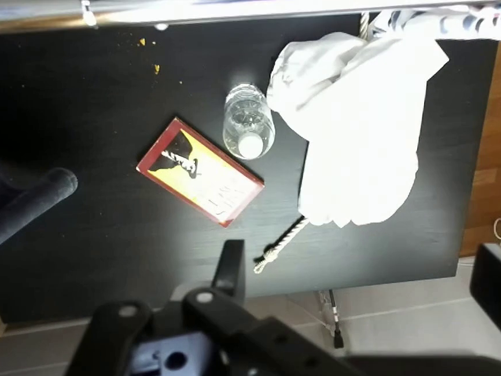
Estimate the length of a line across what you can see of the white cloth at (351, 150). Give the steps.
Actual size ≈ 29.1 cm
Opposite edges: (347, 223), (359, 39)
Size in the image = √((359 - 347)² + (223 - 39)²) = 184 px
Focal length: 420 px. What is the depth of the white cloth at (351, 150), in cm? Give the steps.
Depth = focal length · actual size / size in the image = 420 · 29.1 / 184 = 66.4 cm
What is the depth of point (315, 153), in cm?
68.7
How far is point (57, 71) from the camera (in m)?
0.61
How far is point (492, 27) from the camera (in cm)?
27.7
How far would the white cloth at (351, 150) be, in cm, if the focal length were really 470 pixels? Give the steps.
Depth = focal length · actual size / size in the image = 470 · 29.1 / 184 = 74.3 cm
